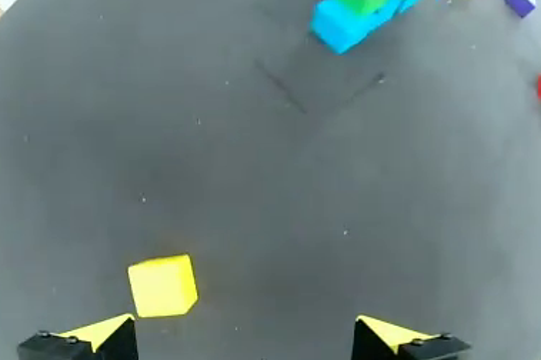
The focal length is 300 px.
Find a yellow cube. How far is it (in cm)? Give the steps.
Location: (164, 290)
Opposite edges: (159, 259), (167, 315)
Apparent span = √((167 - 159)² + (315 - 259)²) = 57 px
True span ≈ 3.1 cm
Distance from the camera = focal length × true span / apparent span = 300 × 3.1 / 57 = 16.3 cm
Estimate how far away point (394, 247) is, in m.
0.177
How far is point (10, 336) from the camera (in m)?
0.191
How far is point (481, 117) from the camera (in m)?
0.175
